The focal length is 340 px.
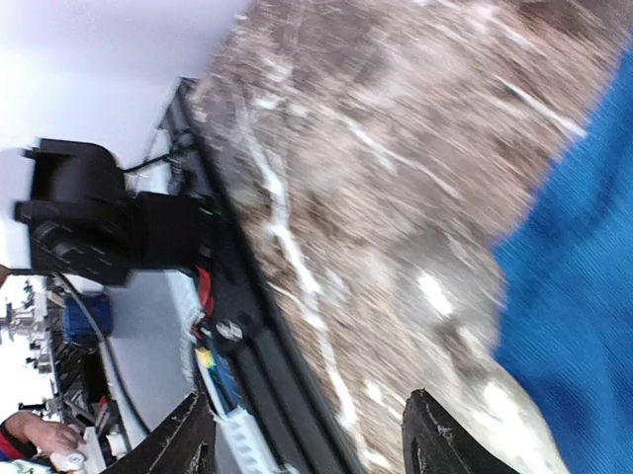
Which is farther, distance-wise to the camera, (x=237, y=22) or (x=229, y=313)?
(x=237, y=22)

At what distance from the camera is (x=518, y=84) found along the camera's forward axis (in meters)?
0.12

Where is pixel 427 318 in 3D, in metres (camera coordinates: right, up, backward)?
(0.056, -0.037, -0.147)

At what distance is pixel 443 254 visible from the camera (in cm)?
14.4

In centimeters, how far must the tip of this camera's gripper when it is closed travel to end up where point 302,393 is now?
11.4

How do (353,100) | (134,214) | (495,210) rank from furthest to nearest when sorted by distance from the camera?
(134,214)
(353,100)
(495,210)

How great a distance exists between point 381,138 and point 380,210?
0.125 feet

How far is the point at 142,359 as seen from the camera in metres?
0.39

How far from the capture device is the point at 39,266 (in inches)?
6.37

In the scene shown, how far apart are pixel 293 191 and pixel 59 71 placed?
320 mm

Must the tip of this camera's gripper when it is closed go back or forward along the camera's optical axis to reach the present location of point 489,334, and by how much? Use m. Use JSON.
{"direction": "forward", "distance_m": 0.032}

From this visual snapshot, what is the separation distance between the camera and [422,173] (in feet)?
0.50

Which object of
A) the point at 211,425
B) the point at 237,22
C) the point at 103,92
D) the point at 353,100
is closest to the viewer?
the point at 211,425

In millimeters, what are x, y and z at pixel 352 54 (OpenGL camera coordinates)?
(27, 111, -184)

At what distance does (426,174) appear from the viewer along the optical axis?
0.15m

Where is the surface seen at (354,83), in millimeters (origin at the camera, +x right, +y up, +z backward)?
(28, 90, -182)

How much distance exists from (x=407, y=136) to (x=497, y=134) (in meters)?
0.05

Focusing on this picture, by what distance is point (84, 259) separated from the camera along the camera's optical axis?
0.567 ft

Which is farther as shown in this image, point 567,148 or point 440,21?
point 440,21

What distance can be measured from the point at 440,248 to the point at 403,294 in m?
0.03

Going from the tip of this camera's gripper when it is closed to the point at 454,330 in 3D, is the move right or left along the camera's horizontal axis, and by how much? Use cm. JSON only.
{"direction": "right", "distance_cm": 6.5}

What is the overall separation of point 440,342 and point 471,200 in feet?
0.21

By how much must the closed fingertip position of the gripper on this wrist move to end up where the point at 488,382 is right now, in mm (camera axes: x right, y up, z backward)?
(78, -11, -29)

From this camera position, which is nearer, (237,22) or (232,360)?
(232,360)

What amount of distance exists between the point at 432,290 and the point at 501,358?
0.04m

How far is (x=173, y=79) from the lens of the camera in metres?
0.36

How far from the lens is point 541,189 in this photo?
4.43 inches
